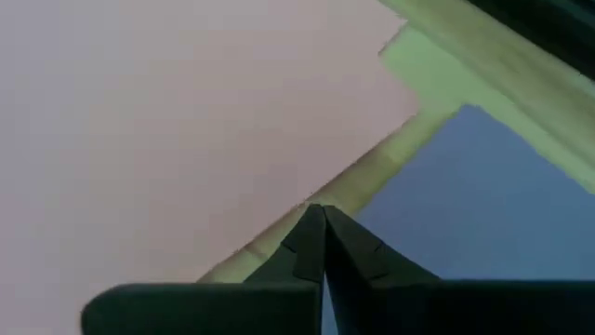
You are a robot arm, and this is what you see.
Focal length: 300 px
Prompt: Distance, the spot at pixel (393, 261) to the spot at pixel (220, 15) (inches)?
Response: 5.8 inches

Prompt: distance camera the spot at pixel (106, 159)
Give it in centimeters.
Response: 13.7 centimeters

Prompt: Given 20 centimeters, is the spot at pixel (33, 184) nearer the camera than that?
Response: Yes

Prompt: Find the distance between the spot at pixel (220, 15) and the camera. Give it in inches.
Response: 6.1 inches

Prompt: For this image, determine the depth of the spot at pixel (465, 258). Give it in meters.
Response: 0.124 meters

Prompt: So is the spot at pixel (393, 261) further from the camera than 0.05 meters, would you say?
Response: Yes

